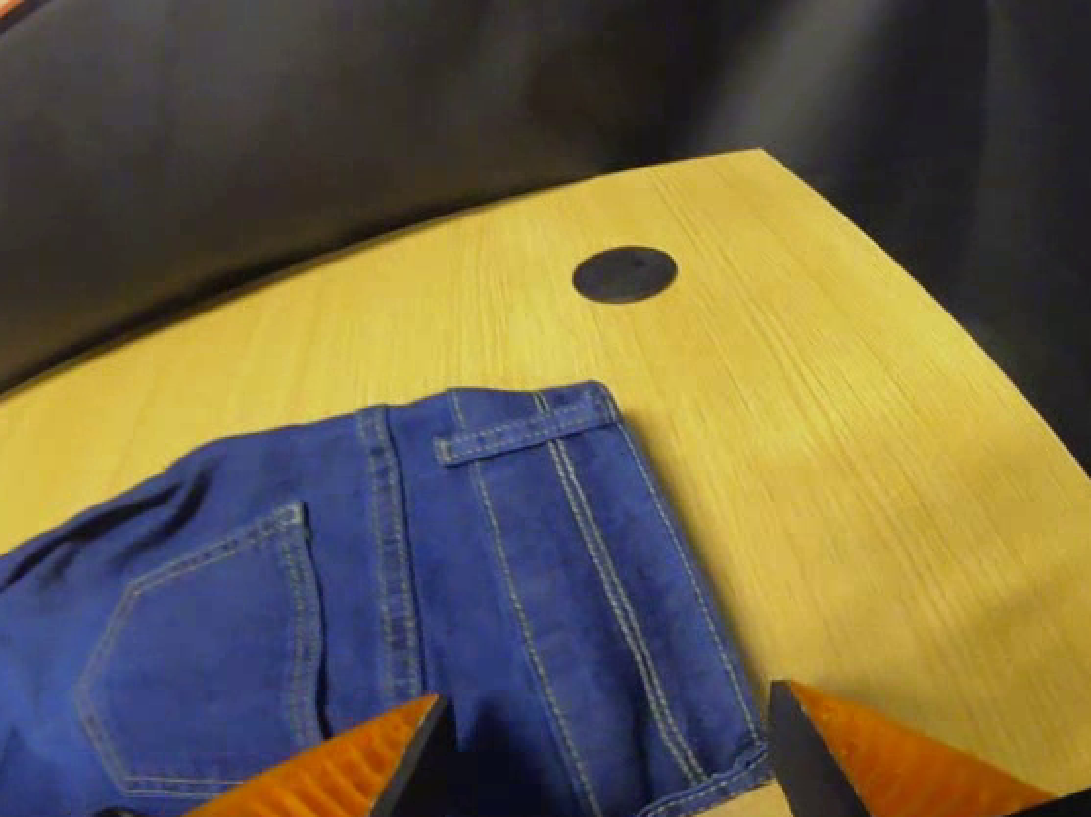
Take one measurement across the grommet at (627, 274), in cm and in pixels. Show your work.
Physical size ≈ 5.7 cm
Endpoints: (572, 282), (677, 267)
Size in pixels = √((677 - 572)² + (282 - 267)²) = 106 px
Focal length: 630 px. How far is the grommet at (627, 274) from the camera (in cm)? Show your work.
Depth = focal length × physical size / size in pixels = 630 × 5.7 / 106 = 33.9 cm
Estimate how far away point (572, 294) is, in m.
0.317
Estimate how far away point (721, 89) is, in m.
0.382
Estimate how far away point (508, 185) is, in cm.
41.1
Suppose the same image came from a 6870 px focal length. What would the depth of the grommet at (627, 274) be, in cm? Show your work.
Depth = focal length × physical size / size in pixels = 6870 × 5.7 / 106 = 369.4 cm
